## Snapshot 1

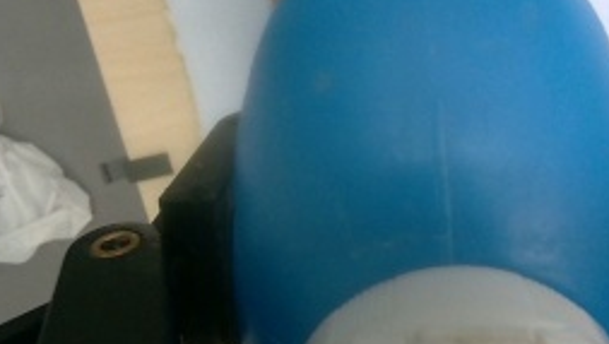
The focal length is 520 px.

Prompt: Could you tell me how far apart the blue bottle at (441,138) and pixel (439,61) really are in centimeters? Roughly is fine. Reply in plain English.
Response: I'd say 1 cm.

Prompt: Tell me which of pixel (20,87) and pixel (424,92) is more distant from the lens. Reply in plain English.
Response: That would be pixel (20,87).

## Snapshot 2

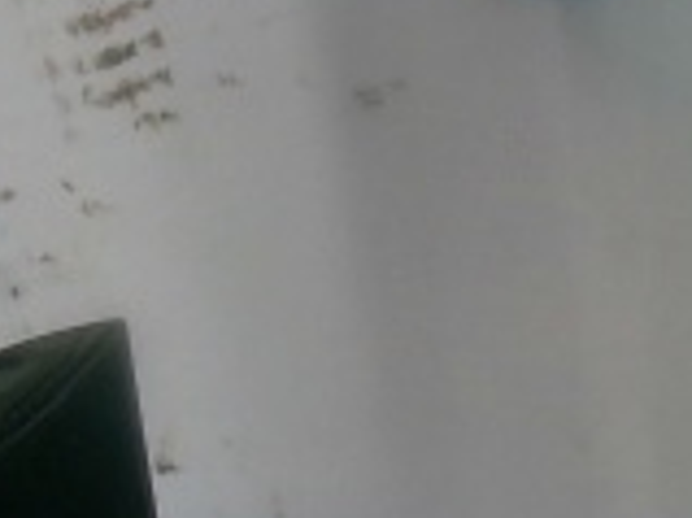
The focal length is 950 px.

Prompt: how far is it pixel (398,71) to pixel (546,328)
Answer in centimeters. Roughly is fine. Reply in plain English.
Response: Looks like 9 cm.

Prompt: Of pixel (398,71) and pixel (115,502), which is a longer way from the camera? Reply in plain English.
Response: Pixel (398,71) is further away.

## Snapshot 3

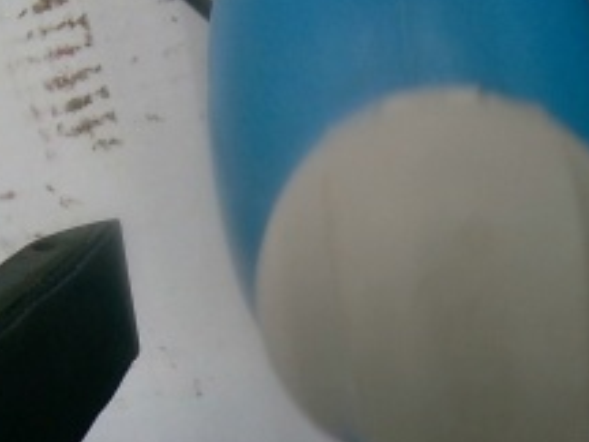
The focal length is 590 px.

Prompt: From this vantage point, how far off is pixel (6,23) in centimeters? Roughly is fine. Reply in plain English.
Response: Maybe 28 cm.

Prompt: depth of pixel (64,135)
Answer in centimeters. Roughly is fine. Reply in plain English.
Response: 29 cm, roughly.

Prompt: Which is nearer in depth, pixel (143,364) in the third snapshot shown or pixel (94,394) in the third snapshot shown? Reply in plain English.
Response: Should be pixel (94,394) in the third snapshot shown.

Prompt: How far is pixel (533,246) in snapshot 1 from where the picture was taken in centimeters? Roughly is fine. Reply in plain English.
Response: Depth: 6 cm.

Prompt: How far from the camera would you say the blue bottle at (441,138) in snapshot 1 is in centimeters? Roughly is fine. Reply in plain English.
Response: The depth is 6 cm.

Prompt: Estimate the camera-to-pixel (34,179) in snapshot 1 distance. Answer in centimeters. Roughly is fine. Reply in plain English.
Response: I'd say 122 cm.

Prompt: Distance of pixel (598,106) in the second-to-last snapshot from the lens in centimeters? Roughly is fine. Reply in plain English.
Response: 28 cm or so.

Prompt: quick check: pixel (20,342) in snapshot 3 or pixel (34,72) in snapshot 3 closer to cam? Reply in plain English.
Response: Pixel (20,342) in snapshot 3, I think.

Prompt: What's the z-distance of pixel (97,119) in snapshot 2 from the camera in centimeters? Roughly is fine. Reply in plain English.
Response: It's roughly 31 cm from the lens.

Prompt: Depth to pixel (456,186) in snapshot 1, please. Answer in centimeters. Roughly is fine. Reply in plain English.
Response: Looks like 6 cm.

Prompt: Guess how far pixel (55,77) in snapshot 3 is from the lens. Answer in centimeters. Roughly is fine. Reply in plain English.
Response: It's roughly 28 cm from the lens.

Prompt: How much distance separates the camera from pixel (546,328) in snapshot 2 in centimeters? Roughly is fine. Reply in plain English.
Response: 29 cm or so.

